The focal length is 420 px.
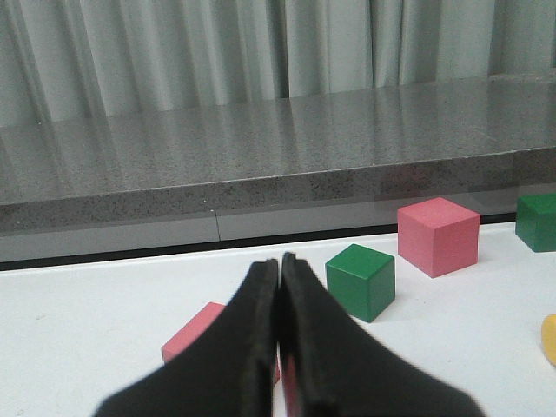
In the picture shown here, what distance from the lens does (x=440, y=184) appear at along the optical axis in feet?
1.74

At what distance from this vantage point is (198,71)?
1147 mm

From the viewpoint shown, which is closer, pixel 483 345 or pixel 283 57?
pixel 483 345

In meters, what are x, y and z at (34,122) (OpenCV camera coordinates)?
(-0.672, -0.185, 1.182)

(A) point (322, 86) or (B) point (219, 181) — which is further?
(A) point (322, 86)

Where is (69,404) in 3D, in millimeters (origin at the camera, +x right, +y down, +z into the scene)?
(-172, 177, 353)

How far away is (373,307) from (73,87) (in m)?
1.05

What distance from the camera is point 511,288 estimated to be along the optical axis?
42.4cm

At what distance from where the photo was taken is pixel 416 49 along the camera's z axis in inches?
43.40

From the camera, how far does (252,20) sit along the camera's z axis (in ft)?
3.58

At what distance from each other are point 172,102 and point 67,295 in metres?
0.73

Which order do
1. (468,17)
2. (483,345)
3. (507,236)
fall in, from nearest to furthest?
(483,345) < (507,236) < (468,17)

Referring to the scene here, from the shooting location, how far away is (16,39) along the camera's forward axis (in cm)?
110.9

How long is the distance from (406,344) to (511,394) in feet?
0.28

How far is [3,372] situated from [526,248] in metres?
0.55

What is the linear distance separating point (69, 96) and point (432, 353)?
3.648ft

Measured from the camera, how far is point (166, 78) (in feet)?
3.67

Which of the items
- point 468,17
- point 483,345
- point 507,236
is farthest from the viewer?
point 468,17

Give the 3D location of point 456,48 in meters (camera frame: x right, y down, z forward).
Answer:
(0.465, -0.369, 1.124)

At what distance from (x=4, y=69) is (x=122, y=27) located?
12.74 inches

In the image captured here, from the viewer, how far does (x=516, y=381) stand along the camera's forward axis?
0.32 meters

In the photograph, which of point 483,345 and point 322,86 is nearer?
point 483,345

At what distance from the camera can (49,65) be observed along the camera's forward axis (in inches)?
43.31
